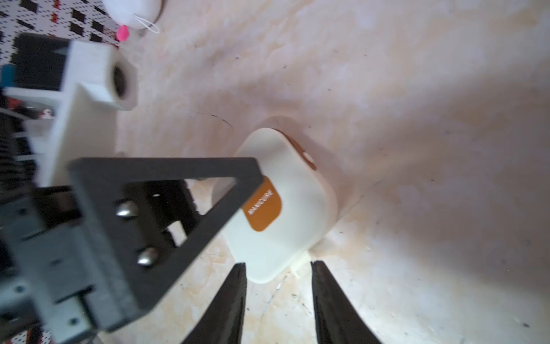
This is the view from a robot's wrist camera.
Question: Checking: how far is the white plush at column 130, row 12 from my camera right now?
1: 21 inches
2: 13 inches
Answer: 2: 13 inches

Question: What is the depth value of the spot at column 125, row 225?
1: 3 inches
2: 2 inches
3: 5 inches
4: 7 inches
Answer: 1: 3 inches

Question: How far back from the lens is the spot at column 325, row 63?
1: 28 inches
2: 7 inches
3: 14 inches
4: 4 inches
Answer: 2: 7 inches

